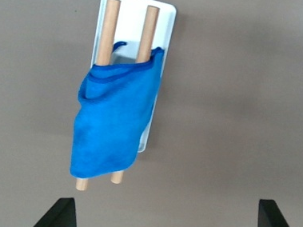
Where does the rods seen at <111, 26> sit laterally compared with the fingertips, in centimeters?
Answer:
6.9 left
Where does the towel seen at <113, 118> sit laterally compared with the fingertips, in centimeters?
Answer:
7.5 left
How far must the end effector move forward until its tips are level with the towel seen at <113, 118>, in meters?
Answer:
0.201
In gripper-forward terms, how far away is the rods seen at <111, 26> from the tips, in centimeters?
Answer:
17.3
